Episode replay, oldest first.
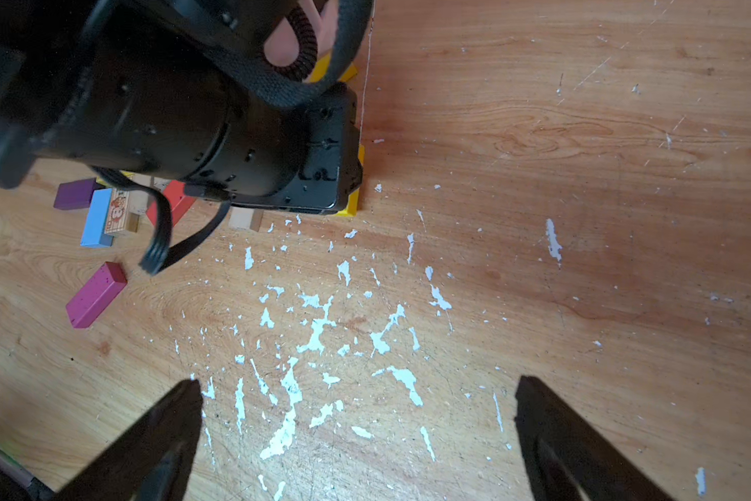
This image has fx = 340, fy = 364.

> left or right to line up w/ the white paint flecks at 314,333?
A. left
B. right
A.
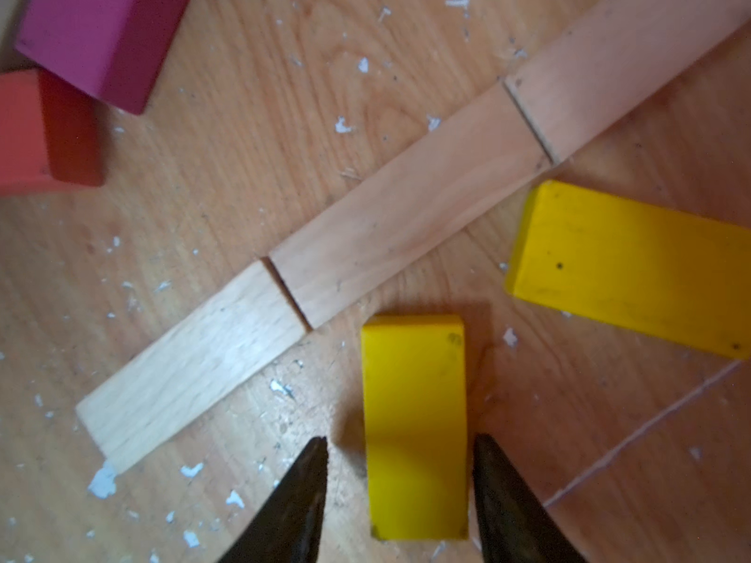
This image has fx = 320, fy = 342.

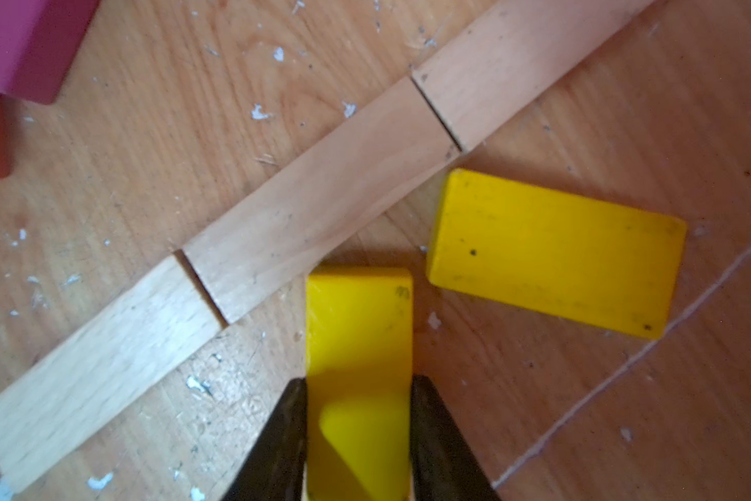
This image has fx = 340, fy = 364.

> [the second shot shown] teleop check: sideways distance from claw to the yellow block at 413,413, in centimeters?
right: 0.3 cm
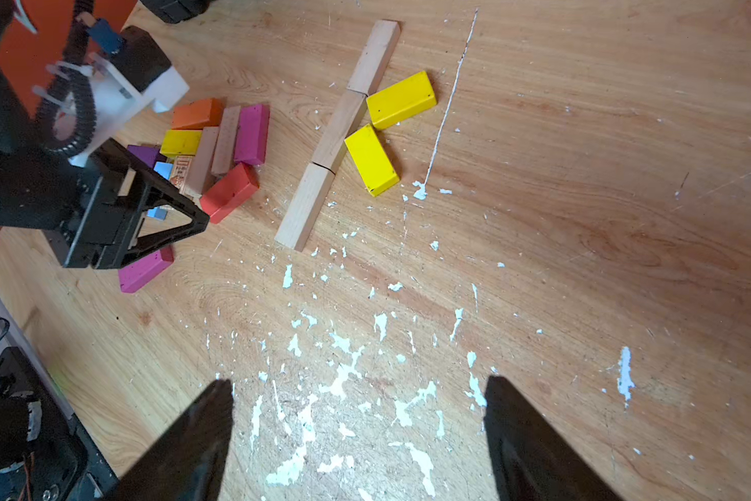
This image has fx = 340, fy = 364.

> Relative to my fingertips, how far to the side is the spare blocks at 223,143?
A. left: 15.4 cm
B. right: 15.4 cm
A.
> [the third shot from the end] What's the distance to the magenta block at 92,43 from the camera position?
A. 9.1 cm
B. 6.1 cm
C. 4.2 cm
A.
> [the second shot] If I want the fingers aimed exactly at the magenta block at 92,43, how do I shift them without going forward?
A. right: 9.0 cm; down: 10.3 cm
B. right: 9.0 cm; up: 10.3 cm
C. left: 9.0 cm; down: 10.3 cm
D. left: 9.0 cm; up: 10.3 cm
D.
